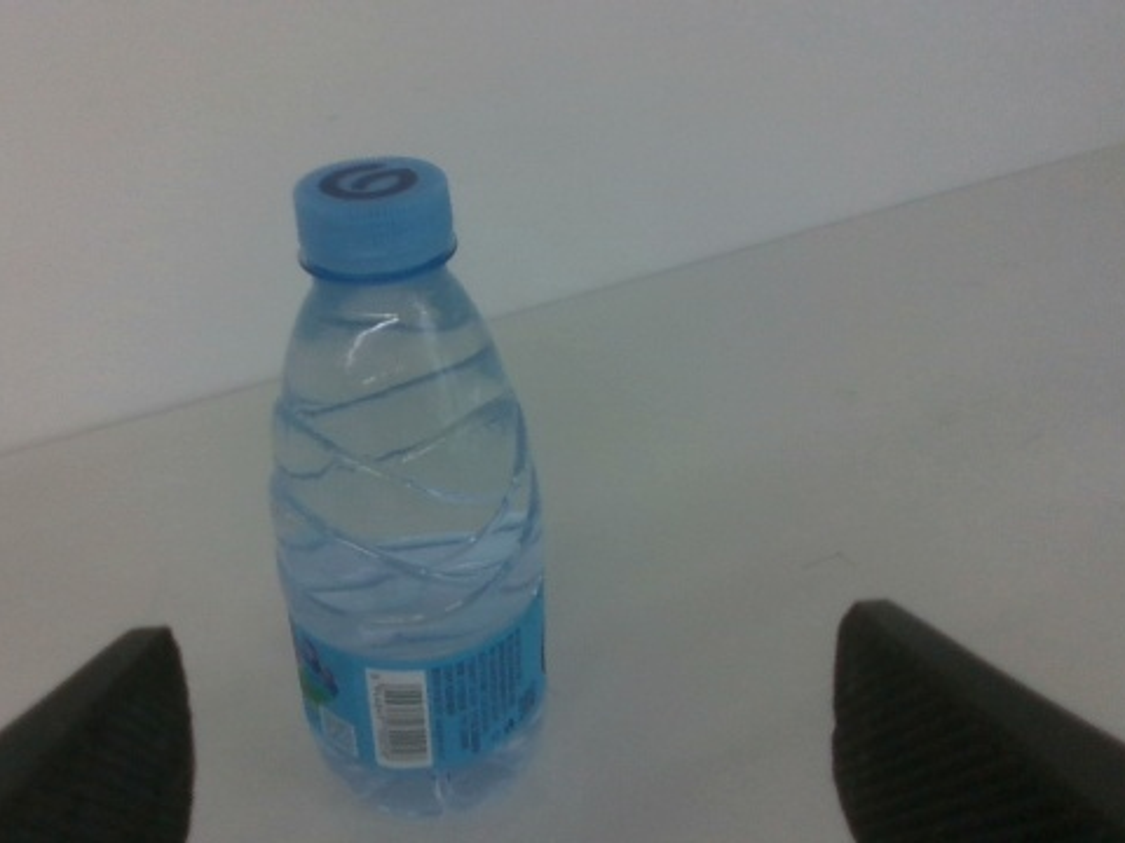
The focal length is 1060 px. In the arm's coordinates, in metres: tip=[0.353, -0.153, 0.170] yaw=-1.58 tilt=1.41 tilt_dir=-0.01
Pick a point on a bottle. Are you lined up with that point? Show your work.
Bottle: pixel (401, 483)
Where the gripper would land if it went straight down: below the image
Error right in the image ≈ -0.021 m
Error up in the image ≈ 0.102 m
Image right, in the arm's axes = (cos(yaw), sin(yaw)) = (cos(-1.58), sin(-1.58)) = (-0.009, -1.000)
Image up, in the arm's axes = (-sin(yaw), cos(yaw)) = (1.000, -0.009)
Move = error right · image right + error up · image up = -0.021 · (-0.009, -1.000) + 0.102 · (1.000, -0.009) = (0.102, 0.020) m
Target = tip + move = (0.353, -0.153) + (0.102, 0.020) = (0.455, -0.133) m
Length of the move = √(0.102² + 0.020²) = 0.104 m
Lined up (within 0.02 m)? 0.104 ≥ 0.02, so no
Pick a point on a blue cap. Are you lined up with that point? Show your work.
Blue cap: pixel (371, 200)
Where the gripper would land if it went straight down: below the image
Error right in the image ≈ -0.027 m
Error up in the image ≈ 0.127 m
Image right, in the arm's axes = (cos(yaw), sin(yaw)) = (cos(-1.58), sin(-1.58)) = (-0.009, -1.000)
Image up, in the arm's axes = (-sin(yaw), cos(yaw)) = (1.000, -0.009)
Move = error right · image right + error up · image up = -0.027 · (-0.009, -1.000) + 0.127 · (1.000, -0.009) = (0.127, 0.026) m
Target = tip + move = (0.353, -0.153) + (0.127, 0.026) = (0.480, -0.127) m
Length of the move = √(0.127² + 0.026²) = 0.130 m
Lined up (within 0.02 m)? 0.130 ≥ 0.02, so no
